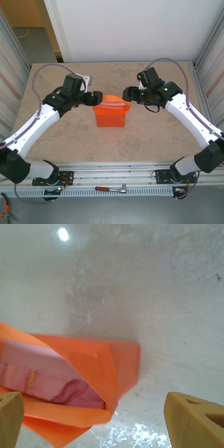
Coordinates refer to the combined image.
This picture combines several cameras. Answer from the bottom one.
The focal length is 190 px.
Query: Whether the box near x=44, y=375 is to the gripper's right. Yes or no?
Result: no
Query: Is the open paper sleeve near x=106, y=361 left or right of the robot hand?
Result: right
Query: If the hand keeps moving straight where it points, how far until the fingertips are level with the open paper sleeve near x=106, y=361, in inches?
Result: around 2.7 in
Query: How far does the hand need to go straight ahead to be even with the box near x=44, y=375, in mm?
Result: around 96 mm
